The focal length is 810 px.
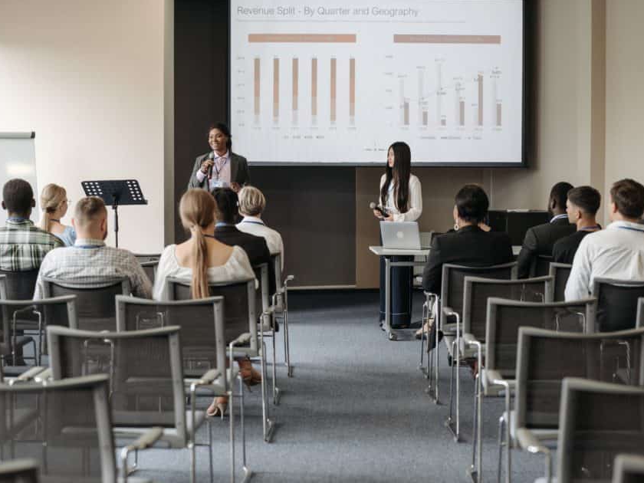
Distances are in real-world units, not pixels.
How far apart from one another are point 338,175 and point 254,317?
19.4ft

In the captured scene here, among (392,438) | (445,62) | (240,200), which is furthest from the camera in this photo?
(445,62)

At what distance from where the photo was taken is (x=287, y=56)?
8.52 metres

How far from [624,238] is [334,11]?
217 inches

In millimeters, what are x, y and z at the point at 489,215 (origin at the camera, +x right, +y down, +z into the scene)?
(1839, -290, 8870)

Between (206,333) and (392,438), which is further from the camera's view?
(392,438)

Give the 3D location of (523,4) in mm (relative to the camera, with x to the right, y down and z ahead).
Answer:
(2126, -2498, 8547)

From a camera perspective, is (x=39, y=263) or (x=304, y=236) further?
(x=304, y=236)

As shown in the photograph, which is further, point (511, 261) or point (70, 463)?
point (511, 261)

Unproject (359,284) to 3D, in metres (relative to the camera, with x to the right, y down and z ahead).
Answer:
(0.44, 0.52, 9.65)

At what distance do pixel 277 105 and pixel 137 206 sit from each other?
183cm

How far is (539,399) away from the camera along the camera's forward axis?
2521mm

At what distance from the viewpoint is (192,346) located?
3.11 metres

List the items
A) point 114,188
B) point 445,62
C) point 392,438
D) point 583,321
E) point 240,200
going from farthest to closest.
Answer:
point 445,62, point 114,188, point 240,200, point 392,438, point 583,321

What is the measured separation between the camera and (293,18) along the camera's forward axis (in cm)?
850

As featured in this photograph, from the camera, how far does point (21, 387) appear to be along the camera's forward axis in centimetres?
187

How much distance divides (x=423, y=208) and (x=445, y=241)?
201 inches

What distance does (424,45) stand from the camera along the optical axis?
8562mm

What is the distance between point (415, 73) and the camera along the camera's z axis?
8.58 meters

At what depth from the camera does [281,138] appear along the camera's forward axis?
857 centimetres

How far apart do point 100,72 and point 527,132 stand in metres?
4.45

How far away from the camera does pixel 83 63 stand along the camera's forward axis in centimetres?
784

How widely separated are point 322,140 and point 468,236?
4266mm
